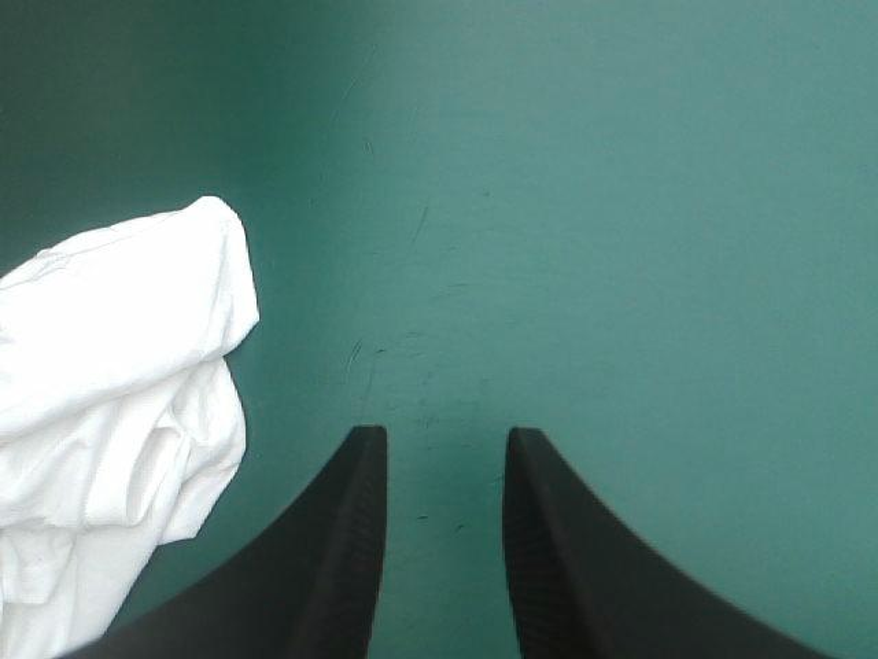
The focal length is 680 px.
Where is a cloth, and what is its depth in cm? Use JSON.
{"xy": [124, 316], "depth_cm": 36.4}
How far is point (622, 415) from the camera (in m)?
0.353
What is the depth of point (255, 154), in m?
0.394
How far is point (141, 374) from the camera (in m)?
0.331
